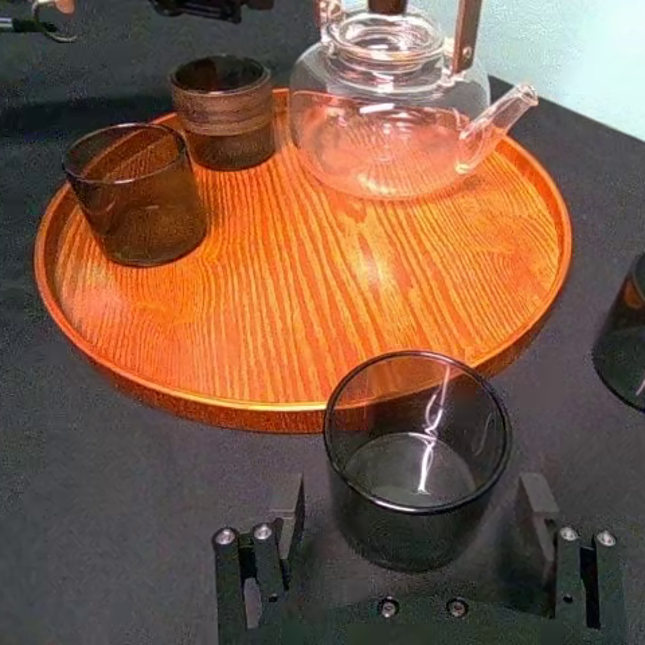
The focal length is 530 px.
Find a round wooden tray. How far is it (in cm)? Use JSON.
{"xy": [296, 294], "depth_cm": 30.4}
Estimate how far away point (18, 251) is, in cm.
32.8
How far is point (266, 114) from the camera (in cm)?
38.0
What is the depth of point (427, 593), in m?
0.200
